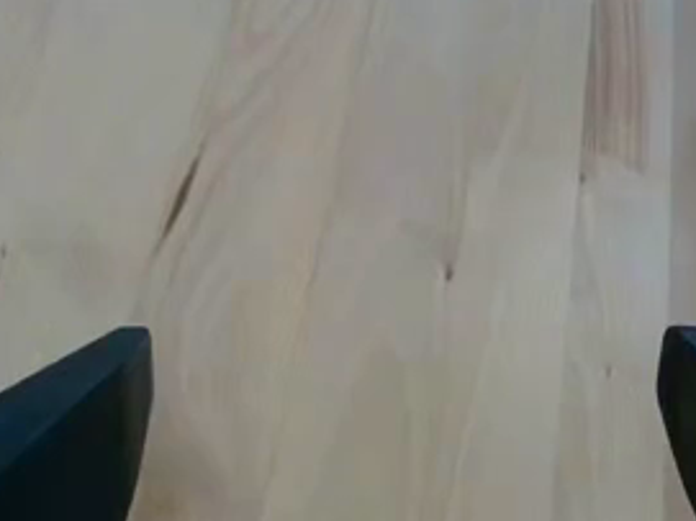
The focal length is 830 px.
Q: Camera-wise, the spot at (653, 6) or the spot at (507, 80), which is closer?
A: The spot at (507, 80)
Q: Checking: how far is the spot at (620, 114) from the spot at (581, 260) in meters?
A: 0.070 m
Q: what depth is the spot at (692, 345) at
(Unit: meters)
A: 0.101 m
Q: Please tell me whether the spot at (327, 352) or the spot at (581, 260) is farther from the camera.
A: The spot at (581, 260)
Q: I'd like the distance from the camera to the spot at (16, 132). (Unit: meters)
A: 0.207 m
